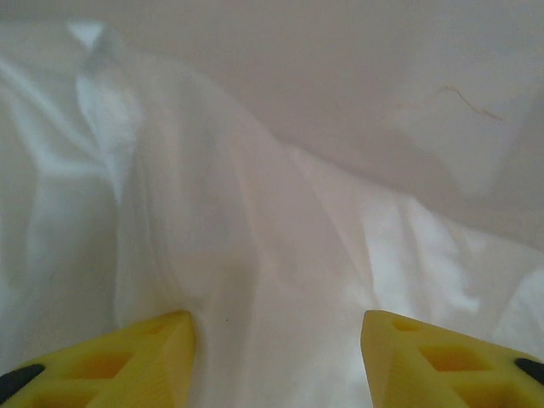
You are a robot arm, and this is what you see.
Out of point <393, 375> and point <408, 89>, the one further from the camera is point <408, 89>.
The nearer to the camera, of point <9, 274> and point <411, 113>, is point <9, 274>.
Between point <181, 312> and point <379, 306>, the one more in the foreground is point <181, 312>.
A string stretched from point <393, 375> to point <181, 312> would measure 2.1in.
